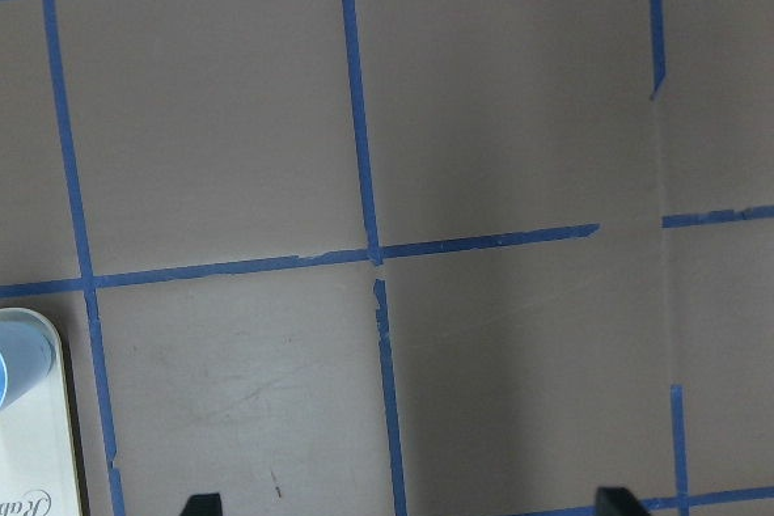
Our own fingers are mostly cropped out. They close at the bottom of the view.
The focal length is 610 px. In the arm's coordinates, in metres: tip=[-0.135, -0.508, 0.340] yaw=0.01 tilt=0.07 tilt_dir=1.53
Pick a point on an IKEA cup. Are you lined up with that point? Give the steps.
IKEA cup: at (18, 362)
Spot straight below the gripper: (375, 336)
Gap right in the image ≈ -0.266 m
Gap up in the image ≈ -0.004 m
Image right, in the arm's axes = (cos(yaw), sin(yaw)) = (cos(0.01), sin(0.01)) = (1.000, 0.010)
Image up, in the arm's axes = (-sin(yaw), cos(yaw)) = (-0.010, 1.000)
Move = gap right × image right + gap up × image up = -0.266 × (1.000, 0.010) + (-0.004) × (-0.010, 1.000) = (-0.266, -0.007) m
Goal = tip + move = (-0.135, -0.508) + (-0.266, -0.007) = (-0.401, -0.515) m
Distance to move = √((-0.266)² + (-0.007)²) = 0.266 m
Lined up (within 0.02 m)? 0.266 ≥ 0.02, so no
